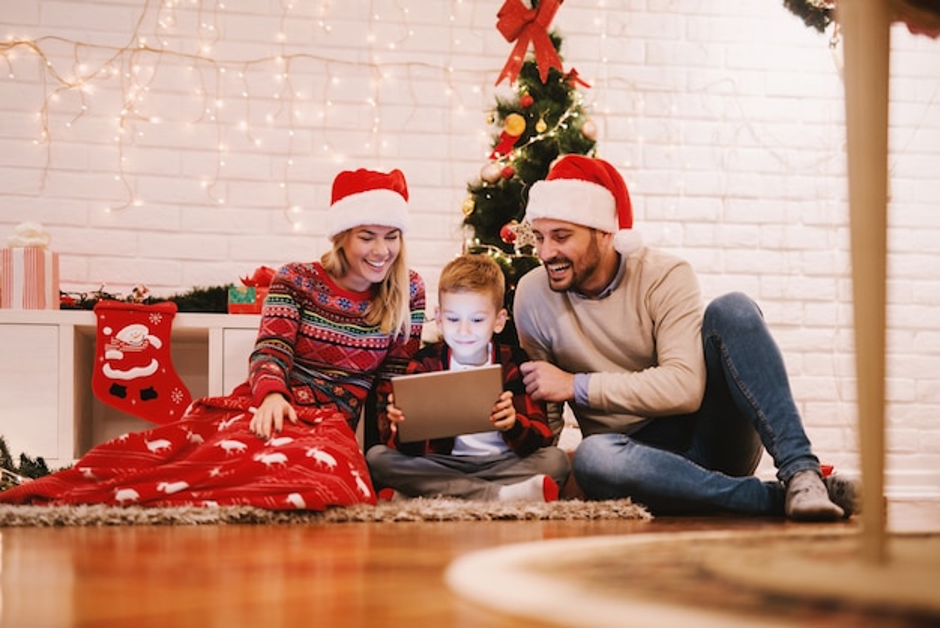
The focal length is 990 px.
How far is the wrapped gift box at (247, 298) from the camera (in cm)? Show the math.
Edge pixels: (227, 296), (266, 296)
Actual size ≈ 10.6 cm
Size in pixels = 266 − 227 = 39 px
Distance from the camera = focal length × actual size / size in pixels = 990 × 10.6 / 39 = 269.1 cm
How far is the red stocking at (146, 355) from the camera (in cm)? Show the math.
Edge pixels: (153, 303), (153, 424)
Actual size ≈ 31.6 cm
Size in pixels = 424 − 303 = 121 px
Distance from the camera = focal length × actual size / size in pixels = 990 × 31.6 / 121 = 258.5 cm
